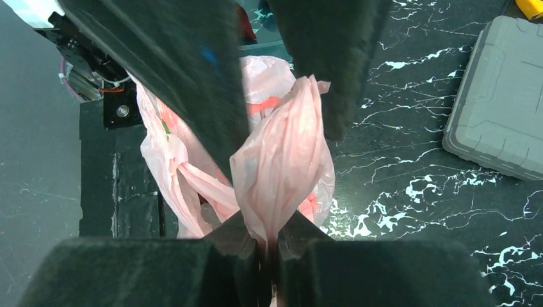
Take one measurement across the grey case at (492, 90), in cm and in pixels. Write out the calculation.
Real size ~ 20.0 cm
Edge pixels: (492, 20), (492, 168)
Apparent size = 168 - 20 = 148 px
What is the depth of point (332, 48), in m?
0.091
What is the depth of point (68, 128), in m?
0.441
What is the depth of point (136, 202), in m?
0.402
